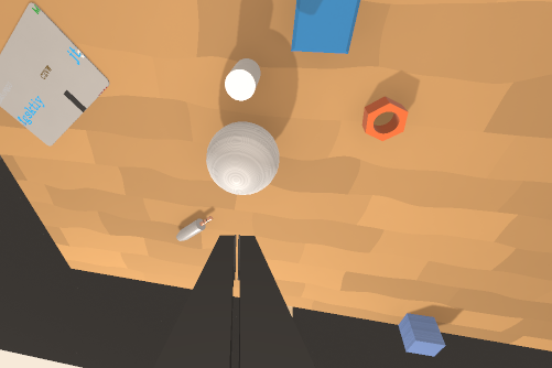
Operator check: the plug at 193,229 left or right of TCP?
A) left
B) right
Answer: A
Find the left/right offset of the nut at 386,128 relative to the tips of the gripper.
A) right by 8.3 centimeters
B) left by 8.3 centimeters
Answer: A
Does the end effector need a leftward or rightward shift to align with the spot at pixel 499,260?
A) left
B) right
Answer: B
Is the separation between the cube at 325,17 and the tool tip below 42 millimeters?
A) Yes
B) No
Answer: B
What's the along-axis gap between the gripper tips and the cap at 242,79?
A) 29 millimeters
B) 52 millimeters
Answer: B
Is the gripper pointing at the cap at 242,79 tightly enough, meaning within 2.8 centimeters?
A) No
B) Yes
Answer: A
